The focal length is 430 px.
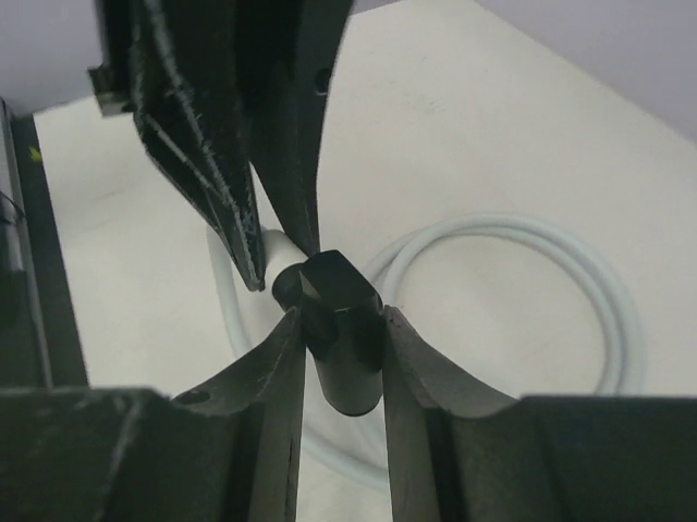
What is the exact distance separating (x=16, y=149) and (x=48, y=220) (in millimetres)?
154

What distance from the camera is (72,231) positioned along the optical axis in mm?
459

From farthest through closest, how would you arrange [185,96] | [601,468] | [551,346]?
[551,346] > [185,96] > [601,468]

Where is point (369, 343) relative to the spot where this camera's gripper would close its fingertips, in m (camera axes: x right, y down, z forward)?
(0.007, 0.005, -0.023)

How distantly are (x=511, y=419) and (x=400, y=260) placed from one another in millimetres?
373

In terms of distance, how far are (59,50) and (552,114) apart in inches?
27.16

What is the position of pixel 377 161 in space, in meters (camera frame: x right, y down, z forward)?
(0.033, -0.126, 0.506)

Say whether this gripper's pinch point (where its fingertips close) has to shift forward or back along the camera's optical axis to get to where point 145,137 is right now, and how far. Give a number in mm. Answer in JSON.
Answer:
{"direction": "forward", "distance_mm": 21}

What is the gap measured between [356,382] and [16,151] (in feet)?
2.037

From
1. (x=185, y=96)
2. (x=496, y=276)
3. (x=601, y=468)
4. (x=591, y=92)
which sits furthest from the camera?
(x=591, y=92)

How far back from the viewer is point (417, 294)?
1.325ft

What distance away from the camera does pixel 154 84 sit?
0.149m

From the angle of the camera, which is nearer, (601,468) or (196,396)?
(601,468)

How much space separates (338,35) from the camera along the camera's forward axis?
0.145 meters

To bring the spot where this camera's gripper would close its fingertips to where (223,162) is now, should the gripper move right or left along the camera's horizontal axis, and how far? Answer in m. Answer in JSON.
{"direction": "left", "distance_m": 0.042}

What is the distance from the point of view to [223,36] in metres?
0.123

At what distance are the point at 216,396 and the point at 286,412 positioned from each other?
0.020 meters

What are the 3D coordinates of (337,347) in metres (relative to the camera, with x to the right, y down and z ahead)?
(-0.004, 0.024, 0.124)

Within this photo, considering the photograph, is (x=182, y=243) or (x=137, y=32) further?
(x=182, y=243)

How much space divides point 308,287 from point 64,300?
0.387 metres

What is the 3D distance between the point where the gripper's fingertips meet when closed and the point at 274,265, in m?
0.041

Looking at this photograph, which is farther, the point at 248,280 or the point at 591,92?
the point at 591,92

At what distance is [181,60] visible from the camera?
0.393 feet

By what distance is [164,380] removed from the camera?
1.189 feet

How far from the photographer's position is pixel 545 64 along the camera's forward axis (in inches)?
24.00

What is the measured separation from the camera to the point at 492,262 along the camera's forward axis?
422 mm

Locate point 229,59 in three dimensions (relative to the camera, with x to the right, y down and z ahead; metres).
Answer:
(-0.037, -0.063, 0.128)
